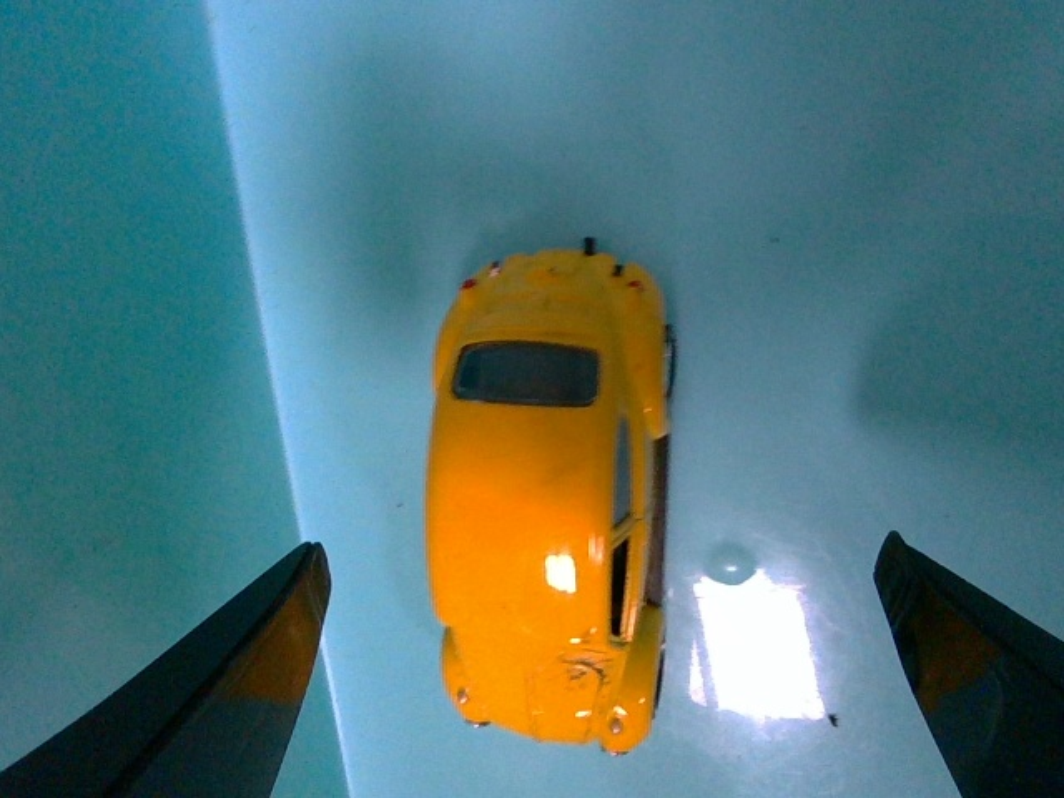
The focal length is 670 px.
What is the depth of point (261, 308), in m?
0.16
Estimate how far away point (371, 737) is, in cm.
18.4
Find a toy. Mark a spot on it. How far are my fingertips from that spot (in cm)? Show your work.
Where the fingertips would meet: pixel (589, 548), depth ≈ 10.2 cm
Toy: pixel (547, 489), depth ≈ 10.3 cm
Forward = object depth - fingertip depth = 10.3 - 10.2 = 0.1 cm
Right of the fingertips ≈ -0.6 cm
Down from the fingertips ≈ -0.9 cm
Total distance = √(forward² + right² + down²) = √(0.1² + (-0.6)² + (-0.9)²) = 1.1 cm
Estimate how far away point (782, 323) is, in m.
0.13
